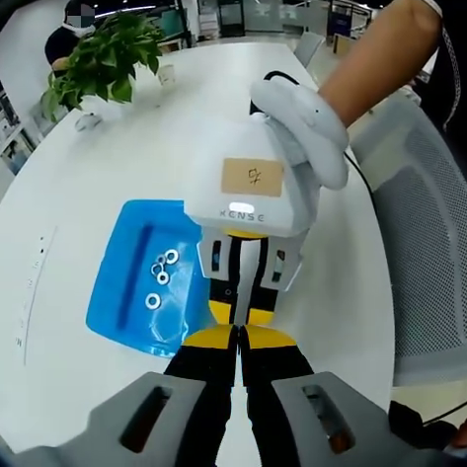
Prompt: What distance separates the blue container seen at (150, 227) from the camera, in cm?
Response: 27.7cm

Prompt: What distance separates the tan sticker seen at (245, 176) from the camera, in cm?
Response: 8.4cm

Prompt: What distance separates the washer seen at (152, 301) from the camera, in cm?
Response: 22.6cm

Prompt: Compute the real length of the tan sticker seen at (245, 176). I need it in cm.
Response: 2.5cm

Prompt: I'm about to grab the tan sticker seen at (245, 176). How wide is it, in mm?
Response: 15mm

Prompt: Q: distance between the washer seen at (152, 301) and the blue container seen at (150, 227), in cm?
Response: 10.5cm

